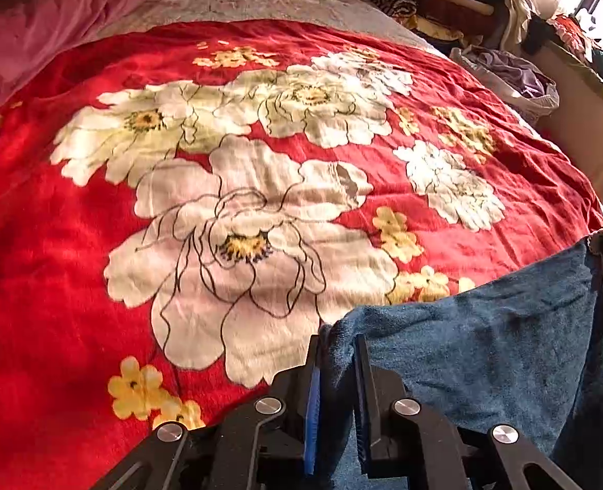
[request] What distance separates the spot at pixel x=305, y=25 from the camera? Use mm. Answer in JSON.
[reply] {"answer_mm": 479}
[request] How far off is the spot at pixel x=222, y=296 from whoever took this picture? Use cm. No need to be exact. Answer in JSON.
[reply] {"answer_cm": 15}
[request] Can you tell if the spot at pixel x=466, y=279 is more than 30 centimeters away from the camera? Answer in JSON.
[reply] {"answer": false}
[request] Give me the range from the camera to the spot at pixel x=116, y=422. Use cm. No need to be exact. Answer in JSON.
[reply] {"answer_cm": 11}
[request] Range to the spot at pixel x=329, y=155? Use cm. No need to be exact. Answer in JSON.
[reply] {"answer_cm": 23}
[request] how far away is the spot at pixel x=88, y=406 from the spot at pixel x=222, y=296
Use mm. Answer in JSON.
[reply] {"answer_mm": 88}
